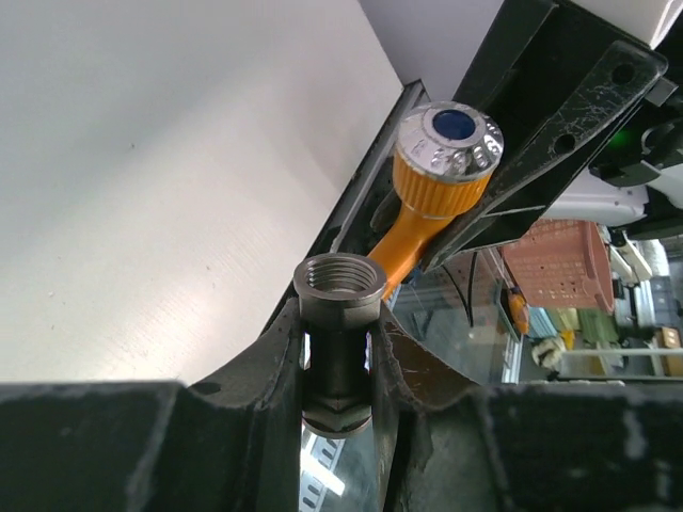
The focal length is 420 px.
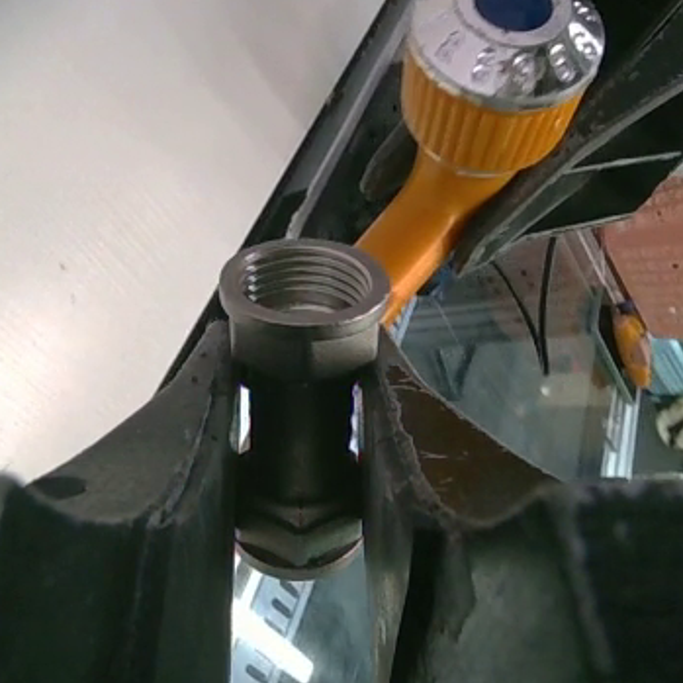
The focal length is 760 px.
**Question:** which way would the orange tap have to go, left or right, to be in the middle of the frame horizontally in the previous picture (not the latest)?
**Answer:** left

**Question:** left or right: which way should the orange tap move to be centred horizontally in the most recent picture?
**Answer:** left

